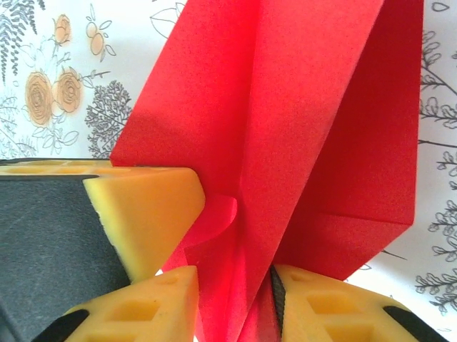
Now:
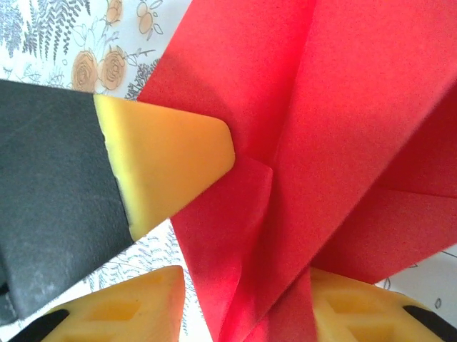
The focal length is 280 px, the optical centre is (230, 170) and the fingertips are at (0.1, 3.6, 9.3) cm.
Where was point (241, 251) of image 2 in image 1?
[218, 271]
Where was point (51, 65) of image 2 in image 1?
[2, 87]
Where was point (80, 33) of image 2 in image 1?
[28, 53]
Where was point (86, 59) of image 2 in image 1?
[39, 80]
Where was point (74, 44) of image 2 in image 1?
[24, 65]
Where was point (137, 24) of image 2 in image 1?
[88, 45]
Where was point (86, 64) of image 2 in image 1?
[39, 86]
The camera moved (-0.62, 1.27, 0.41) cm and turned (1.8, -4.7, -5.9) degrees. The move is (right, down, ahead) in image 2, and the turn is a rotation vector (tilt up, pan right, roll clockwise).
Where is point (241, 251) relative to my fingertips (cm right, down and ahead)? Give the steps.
Same point in image 1: (218, 271)
Lens distortion: small
With the camera's turn undone = (218, 271) rotated by (-1.8, 4.7, 5.9) degrees = (230, 280)
Disparity in y = 280 − 251 = 29 px
Pixels from centre = 280 − 170 = 110 px
Depth = (focal length × move down − pixels from centre × move ahead) ÷ disparity = (280 × 1.27 − 110 × 0.41) ÷ 29 = (355.6 − 45.1) ÷ 29 = 310.5 ÷ 29 = 10.7 cm
Right of the camera = (x − centre x) × depth ÷ focal length = (241 − 230) × 10.7 ÷ 280 = 0.4 cm
Down from the camera = (y − centre y) × depth ÷ focal length = (251 − 170) × 10.7 ÷ 280 = 3.1 cm
Offset = (right, down, depth) − fingertips = (0.4, 3.1, 10.7) − (0.1, 3.6, 9.3) = (0.3, -0.5, 1.4) cm
Between the fingers? maybe
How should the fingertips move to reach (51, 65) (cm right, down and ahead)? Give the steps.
Same point in image 1: (2, 87)
Lens distortion: small
With the camera's turn undone = (2, 87) rotated by (-1.8, 4.7, 5.9) degrees = (48, 81)
Disparity in y = 81 − 65 = 16 px
Pixels from centre = 81 − 170 = -89 px
Depth = (focal length × move down − pixels from centre × move ahead) ÷ disparity = (280 × 1.27 − (-89) × 0.41) ÷ 16 = (355.6 − (-36.49)) ÷ 16 = 392.09 ÷ 16 = 24.5 cm
Right of the camera ≈ -15.9 cm
Down from the camera ≈ -9.3 cm
Offset = (right, down, depth) − fingertips = (-15.9, -9.3, 24.5) − (0.1, 3.6, 9.3) = (-16.0, -12.9, 15.2) cm
Between the fingers? no
